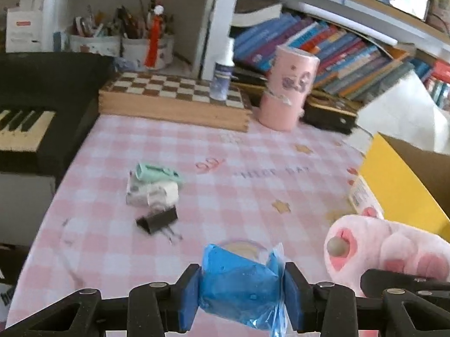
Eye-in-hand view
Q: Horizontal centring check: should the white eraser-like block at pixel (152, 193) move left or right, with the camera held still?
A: right
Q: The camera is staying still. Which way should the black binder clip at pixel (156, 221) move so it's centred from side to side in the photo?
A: right
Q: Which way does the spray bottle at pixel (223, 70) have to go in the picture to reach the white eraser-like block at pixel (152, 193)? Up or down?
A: down
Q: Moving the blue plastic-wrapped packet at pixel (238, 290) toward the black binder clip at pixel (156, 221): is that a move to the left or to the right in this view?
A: left
